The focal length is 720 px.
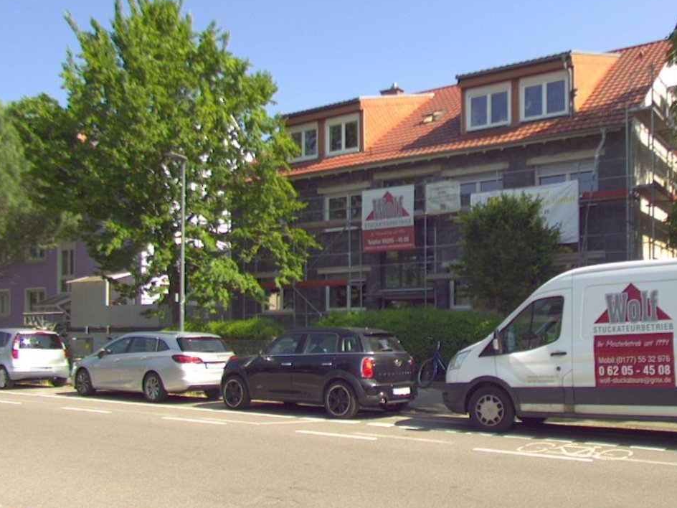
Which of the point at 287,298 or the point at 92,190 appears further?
the point at 287,298

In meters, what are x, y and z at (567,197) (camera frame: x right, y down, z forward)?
(6.52, -1.55, 20.10)

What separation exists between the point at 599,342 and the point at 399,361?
3896 mm

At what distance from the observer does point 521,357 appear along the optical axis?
10.0 m

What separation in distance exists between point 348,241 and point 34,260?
1457 cm

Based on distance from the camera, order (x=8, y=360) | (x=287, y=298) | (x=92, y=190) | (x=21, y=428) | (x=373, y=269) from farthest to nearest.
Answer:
1. (x=287, y=298)
2. (x=373, y=269)
3. (x=92, y=190)
4. (x=8, y=360)
5. (x=21, y=428)

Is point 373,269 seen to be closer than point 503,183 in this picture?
No

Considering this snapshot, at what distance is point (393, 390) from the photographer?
12.0 metres

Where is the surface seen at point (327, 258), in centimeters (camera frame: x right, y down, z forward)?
(-36, 19, 2623)

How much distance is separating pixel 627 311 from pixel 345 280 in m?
17.1

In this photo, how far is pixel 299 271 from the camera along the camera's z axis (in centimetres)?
2416

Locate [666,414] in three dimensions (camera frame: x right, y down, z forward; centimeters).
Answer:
(425, 200, 884)

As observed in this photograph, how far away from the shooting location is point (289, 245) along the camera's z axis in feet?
76.4

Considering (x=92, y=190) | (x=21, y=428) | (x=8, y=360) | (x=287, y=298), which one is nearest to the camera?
(x=21, y=428)

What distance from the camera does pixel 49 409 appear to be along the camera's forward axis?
14.1 m

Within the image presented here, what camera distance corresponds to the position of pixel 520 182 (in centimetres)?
2187

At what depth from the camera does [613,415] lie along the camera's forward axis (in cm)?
925

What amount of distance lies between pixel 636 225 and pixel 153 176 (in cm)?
1518

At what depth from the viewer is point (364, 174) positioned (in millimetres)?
25567

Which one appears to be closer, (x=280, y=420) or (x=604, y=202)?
(x=280, y=420)

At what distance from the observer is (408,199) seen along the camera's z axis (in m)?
23.3

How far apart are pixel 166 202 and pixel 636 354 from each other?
15.1m

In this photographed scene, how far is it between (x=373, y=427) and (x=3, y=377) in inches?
468
